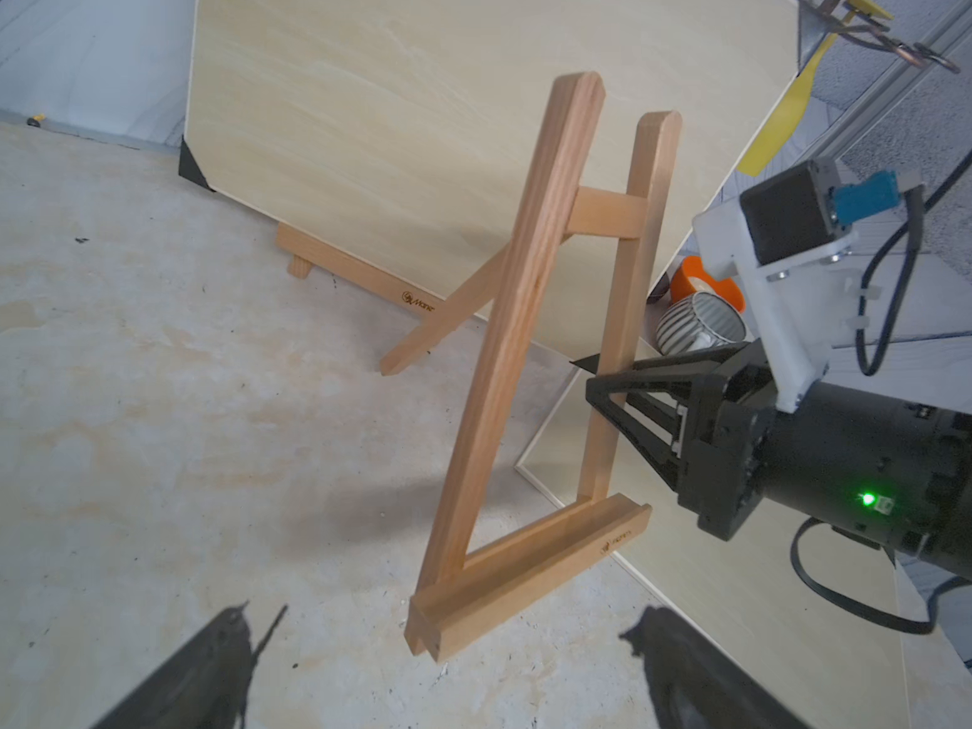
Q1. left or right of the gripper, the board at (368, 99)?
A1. left

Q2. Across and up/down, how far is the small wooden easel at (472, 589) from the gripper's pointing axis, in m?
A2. right by 0.019 m, then down by 0.098 m

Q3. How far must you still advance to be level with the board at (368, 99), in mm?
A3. 334 mm

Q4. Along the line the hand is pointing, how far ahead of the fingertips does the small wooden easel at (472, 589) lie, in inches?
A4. 3.4 in

